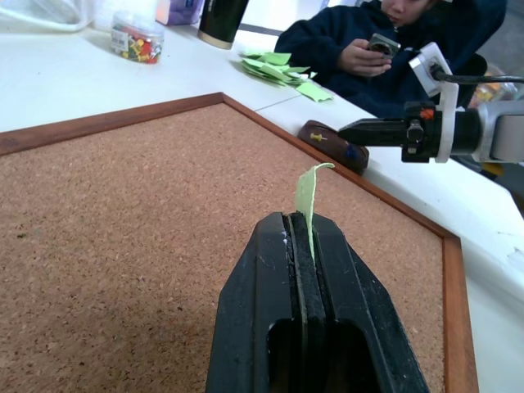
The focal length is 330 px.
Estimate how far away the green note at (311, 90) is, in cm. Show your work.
Real span ≈ 5.5 cm
Edge pixels: (301, 85), (326, 99)
Span in pixels = √((326 − 301)² + (99 − 85)²) = 29 px
Depth = focal length × real span / span in pixels = 330 × 5.5 / 29 = 62.6 cm
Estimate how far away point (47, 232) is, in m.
0.149
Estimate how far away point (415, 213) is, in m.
0.318
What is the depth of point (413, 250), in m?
0.264
